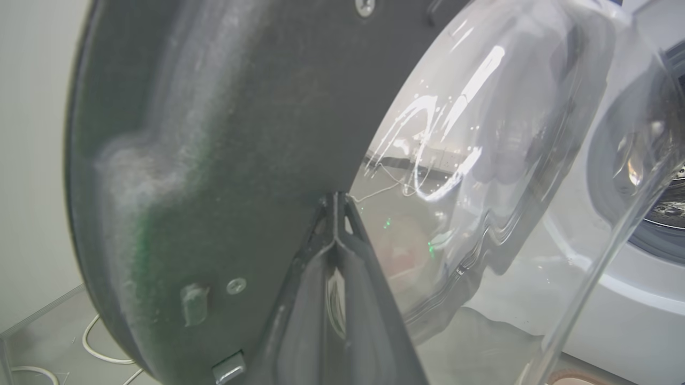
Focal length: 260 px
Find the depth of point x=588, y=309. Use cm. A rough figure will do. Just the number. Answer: 44
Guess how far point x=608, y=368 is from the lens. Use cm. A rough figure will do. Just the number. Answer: 47
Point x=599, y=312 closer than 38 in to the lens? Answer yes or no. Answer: Yes.
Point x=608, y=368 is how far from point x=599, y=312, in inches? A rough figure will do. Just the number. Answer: 6
